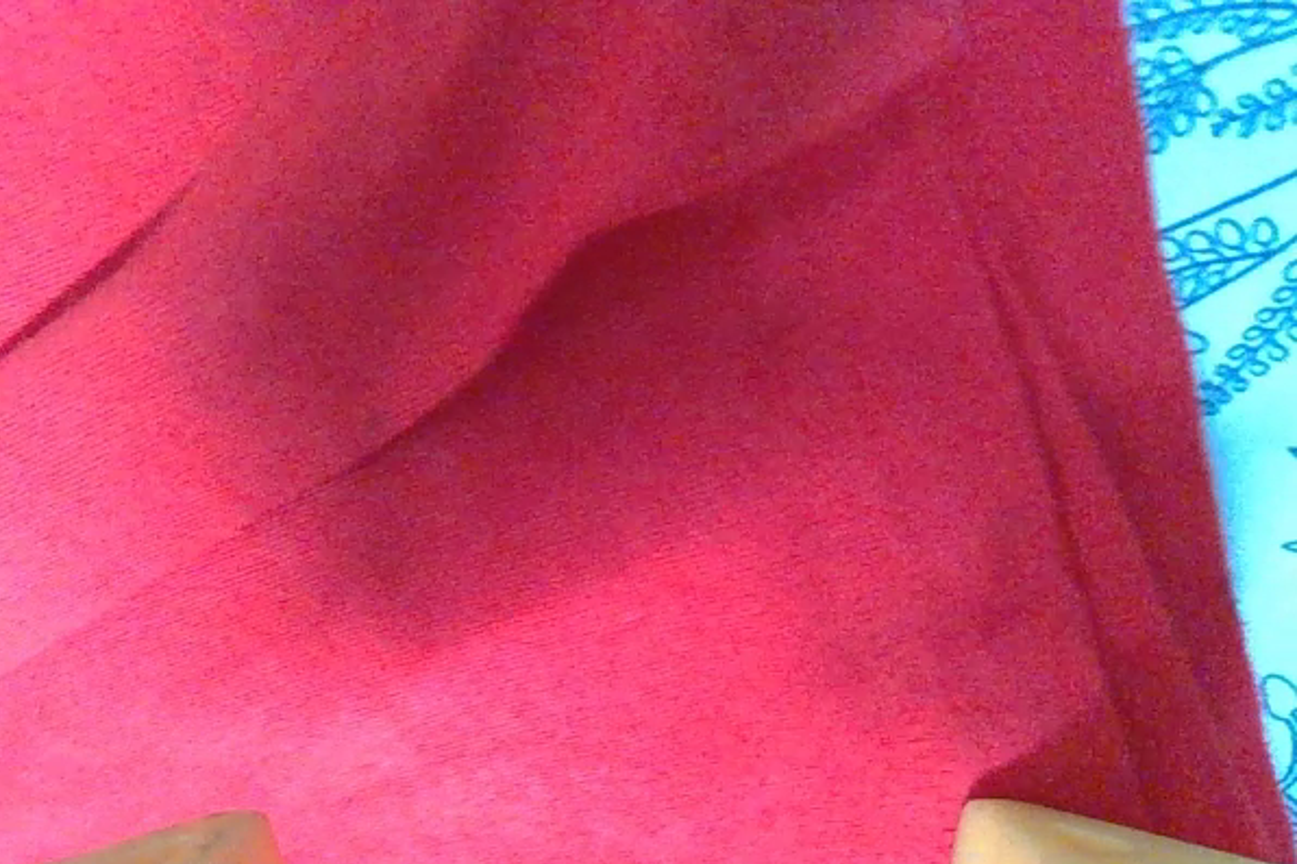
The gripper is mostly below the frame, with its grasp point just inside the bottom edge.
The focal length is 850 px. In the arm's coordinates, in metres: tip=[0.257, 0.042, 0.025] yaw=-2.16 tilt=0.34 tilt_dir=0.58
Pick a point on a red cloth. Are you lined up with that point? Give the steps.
Red cloth: at (666, 656)
Spot straight below the gripper: (643, 788)
Gap right in the picture ~ 0.001 m
Gap up in the picture ~ 0.018 m
Picture right, in the arm's axes = (cos(yaw), sin(yaw)) = (cos(-2.16), sin(-2.16)) = (-0.556, -0.831)
Picture up, in the arm's axes = (-sin(yaw), cos(yaw)) = (0.831, -0.556)
Move = gap right * picture right + gap up * picture up = 0.001 * (-0.556, -0.831) + 0.018 * (0.831, -0.556) = (0.014, -0.011) m
Goal = tip + move = (0.257, 0.042) + (0.014, -0.011) = (0.271, 0.031) m
Distance to move = sqrt(0.014**2 + (-0.011)**2) = 0.018 m
Lined up (within 0.02 m)? 0.018 < 0.02, so yes
